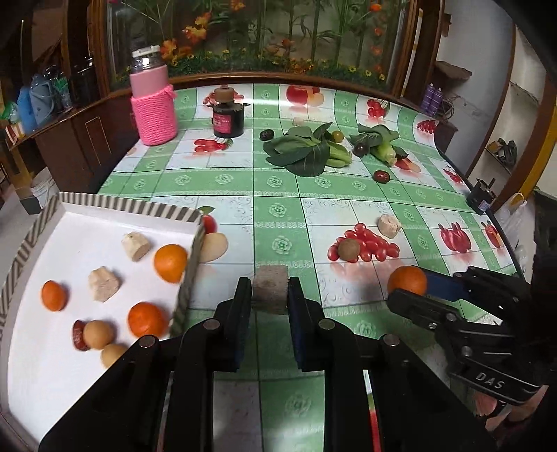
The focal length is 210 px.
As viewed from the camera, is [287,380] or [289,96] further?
[289,96]

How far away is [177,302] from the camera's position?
0.439 ft

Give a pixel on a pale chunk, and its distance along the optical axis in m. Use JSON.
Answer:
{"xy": [271, 293], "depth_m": 0.111}

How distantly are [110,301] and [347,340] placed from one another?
0.634 feet

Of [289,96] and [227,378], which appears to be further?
[289,96]

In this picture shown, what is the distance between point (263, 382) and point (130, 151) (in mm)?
407

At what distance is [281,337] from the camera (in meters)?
0.157

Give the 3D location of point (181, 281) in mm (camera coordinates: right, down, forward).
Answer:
(-63, 39, 143)

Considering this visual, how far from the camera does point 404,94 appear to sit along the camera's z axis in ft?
3.640

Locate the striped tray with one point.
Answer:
[35, 250]

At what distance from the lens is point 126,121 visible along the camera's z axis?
937 millimetres

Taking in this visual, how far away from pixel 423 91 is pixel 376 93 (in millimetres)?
441

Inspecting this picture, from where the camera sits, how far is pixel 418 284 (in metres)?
0.116

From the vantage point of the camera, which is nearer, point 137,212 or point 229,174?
point 137,212

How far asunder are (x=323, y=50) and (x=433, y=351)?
1.374 meters

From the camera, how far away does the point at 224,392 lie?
0.122 metres

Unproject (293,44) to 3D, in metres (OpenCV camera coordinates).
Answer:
(0.136, -1.002, 0.845)

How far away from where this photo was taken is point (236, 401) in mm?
119

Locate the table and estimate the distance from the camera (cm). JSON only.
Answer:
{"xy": [278, 194], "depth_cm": 26.4}

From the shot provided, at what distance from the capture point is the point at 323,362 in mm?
66
